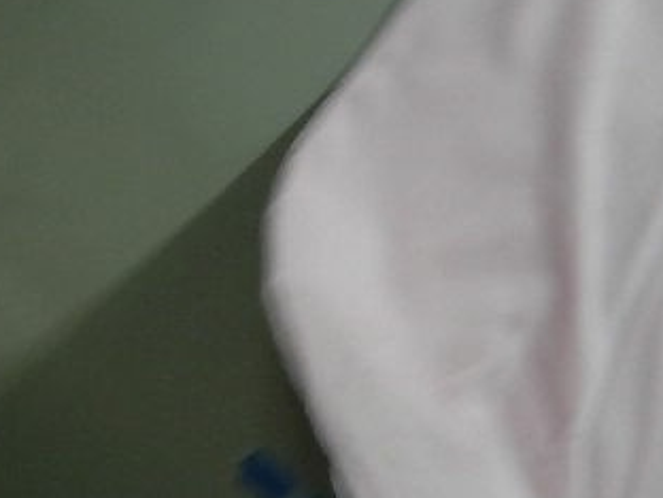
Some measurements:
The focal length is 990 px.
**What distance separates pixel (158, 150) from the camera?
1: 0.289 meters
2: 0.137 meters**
1: 0.289 meters

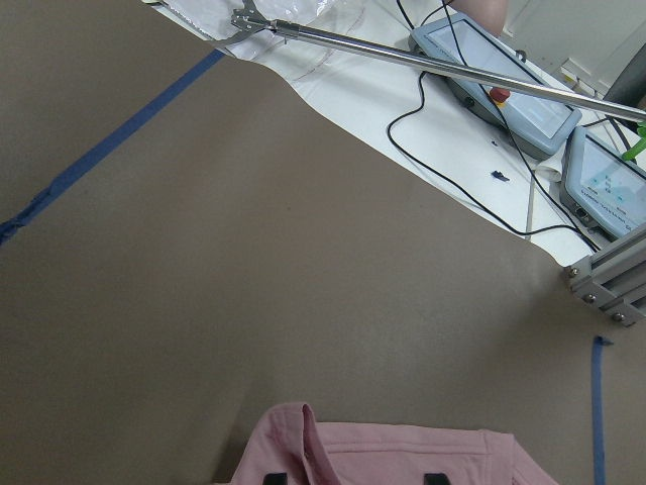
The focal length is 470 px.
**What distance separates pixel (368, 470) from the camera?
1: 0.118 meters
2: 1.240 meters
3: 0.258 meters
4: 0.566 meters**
3: 0.258 meters

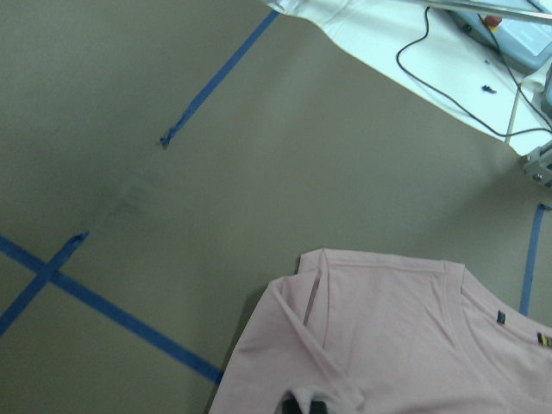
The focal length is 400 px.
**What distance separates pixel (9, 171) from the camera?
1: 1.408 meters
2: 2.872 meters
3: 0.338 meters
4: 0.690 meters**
3: 0.338 meters

